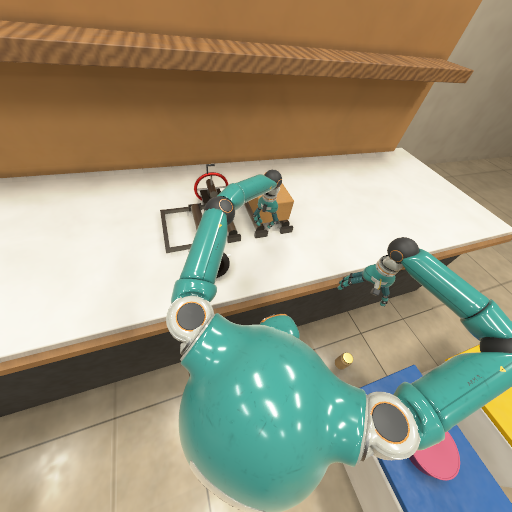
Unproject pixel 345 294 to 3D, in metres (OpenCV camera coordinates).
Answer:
(0.634, 0.273, 1.646)

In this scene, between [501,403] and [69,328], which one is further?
[501,403]

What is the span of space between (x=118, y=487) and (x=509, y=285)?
3677 millimetres

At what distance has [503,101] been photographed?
3.47m

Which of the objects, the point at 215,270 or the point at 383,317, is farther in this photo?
the point at 383,317

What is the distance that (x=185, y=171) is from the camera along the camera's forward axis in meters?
1.55

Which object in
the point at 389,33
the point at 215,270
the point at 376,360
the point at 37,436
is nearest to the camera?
the point at 215,270

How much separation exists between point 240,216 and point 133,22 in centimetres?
97.1

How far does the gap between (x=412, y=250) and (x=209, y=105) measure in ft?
4.42

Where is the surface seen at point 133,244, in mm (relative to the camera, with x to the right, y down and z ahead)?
(-591, -55, 1121)

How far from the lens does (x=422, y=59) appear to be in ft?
4.93

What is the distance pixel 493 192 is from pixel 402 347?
3.57 metres

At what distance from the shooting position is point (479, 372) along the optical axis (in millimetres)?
462

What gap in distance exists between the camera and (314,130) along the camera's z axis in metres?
1.71

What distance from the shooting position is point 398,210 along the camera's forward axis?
5.096ft

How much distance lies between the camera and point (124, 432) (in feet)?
4.39

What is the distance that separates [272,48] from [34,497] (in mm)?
2526

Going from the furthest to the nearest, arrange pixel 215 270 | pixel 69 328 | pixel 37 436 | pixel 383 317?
pixel 383 317 > pixel 37 436 > pixel 69 328 > pixel 215 270

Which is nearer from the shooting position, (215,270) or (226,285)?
(215,270)

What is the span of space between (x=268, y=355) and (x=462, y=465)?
1.31m

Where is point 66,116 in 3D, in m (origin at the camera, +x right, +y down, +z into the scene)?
(-0.974, -0.717, 1.195)

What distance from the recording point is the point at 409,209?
5.169ft

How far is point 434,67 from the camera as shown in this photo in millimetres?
1368
